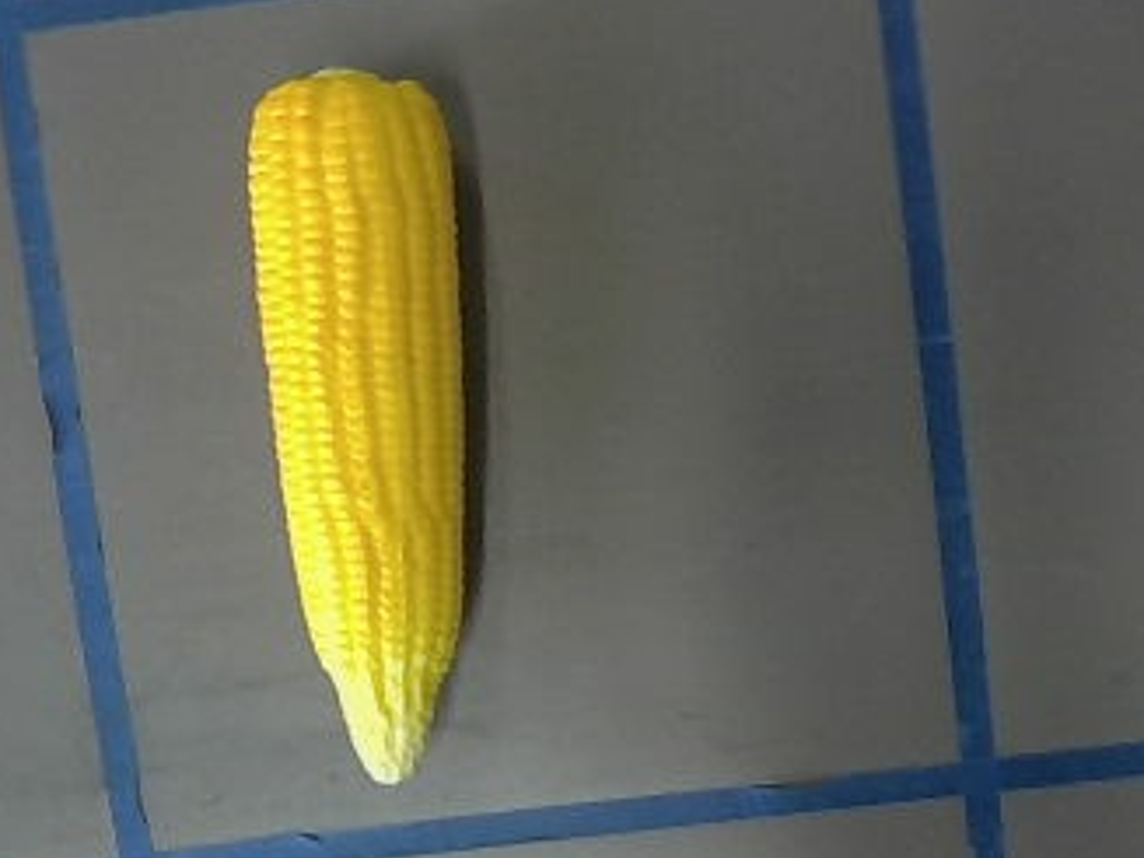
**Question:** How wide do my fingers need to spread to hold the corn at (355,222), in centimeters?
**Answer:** 4.7 cm.

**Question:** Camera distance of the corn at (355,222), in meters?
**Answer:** 0.398 m.

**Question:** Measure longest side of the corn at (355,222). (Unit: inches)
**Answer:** 7.2 in.

